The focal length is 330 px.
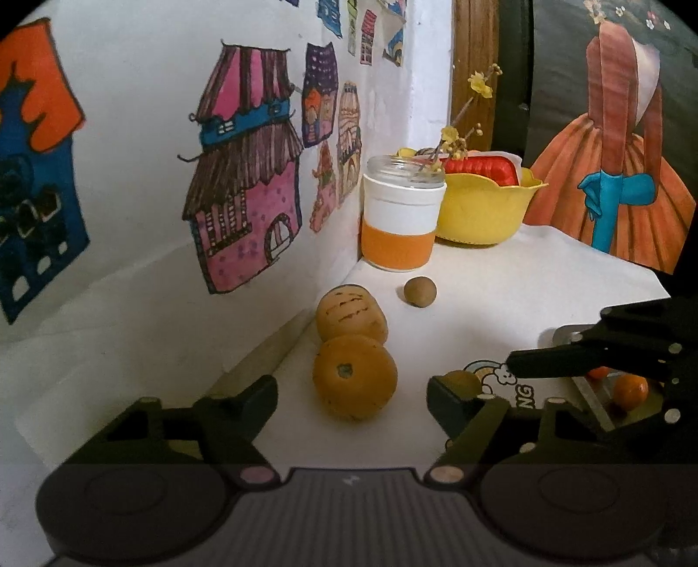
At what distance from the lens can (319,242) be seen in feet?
0.69

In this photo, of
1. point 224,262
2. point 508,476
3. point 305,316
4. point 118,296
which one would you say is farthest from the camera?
point 305,316

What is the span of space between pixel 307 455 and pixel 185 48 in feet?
0.63

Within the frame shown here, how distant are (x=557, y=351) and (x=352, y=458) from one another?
0.12 meters

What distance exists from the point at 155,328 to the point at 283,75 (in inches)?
4.90

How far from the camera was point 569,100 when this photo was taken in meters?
0.51

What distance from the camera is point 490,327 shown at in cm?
26.1

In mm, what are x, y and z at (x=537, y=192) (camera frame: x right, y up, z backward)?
(457, 272, -668)

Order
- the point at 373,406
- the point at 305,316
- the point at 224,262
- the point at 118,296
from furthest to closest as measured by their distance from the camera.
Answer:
the point at 305,316 > the point at 373,406 > the point at 224,262 > the point at 118,296

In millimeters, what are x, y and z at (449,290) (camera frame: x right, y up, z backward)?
(95, 12, -307)

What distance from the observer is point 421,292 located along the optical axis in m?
0.27

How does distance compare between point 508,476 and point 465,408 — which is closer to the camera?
point 508,476

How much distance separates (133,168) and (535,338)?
0.29m

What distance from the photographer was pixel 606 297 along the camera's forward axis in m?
0.32

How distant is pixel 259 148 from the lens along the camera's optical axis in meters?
0.13

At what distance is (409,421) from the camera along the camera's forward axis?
180mm

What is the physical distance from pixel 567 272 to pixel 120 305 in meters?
0.46

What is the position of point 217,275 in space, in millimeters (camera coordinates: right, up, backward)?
(-58, 12, -132)

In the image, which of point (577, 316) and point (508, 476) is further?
point (577, 316)

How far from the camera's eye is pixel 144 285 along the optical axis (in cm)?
9.7

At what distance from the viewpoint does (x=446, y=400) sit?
4.68 inches

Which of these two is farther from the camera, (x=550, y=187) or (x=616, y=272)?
(x=550, y=187)

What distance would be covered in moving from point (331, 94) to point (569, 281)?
0.35 m
